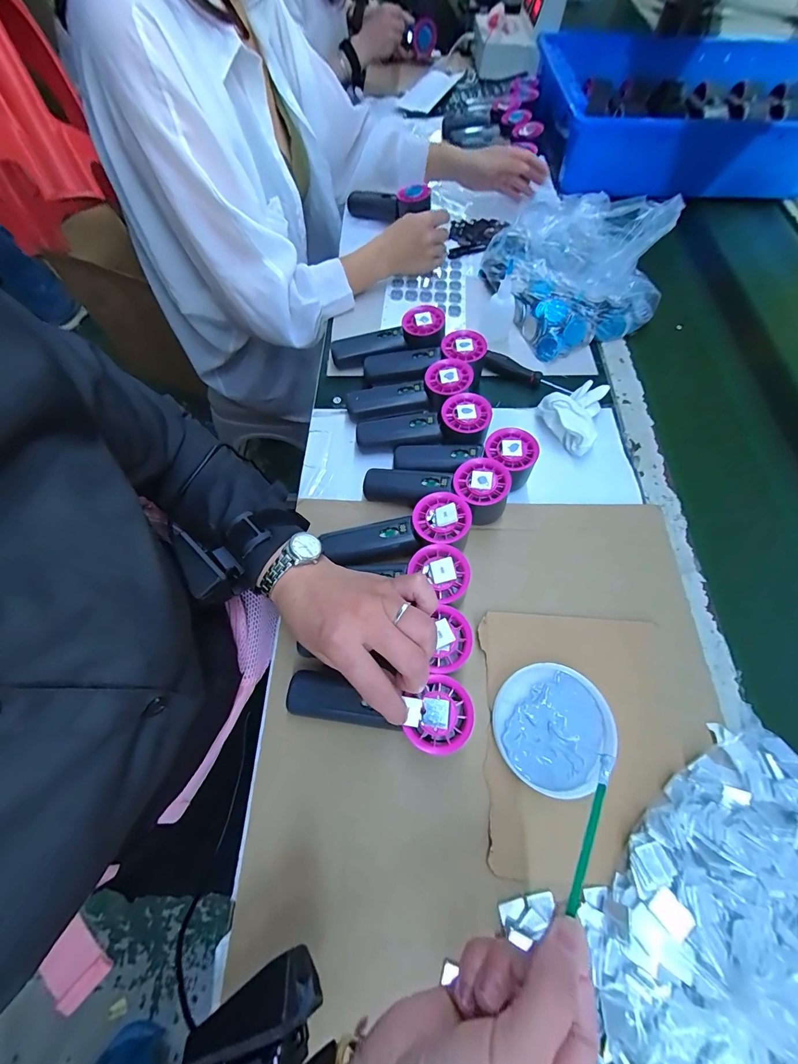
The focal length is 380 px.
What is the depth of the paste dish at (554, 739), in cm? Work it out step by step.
Endpoints: (554, 662), (554, 799)
Actual size ≈ 12.0 cm
Size in pixels = 799 - 662 = 137 px
Depth = focal length · actual size / size in pixels = 380 · 12.0 / 137 = 33.3 cm
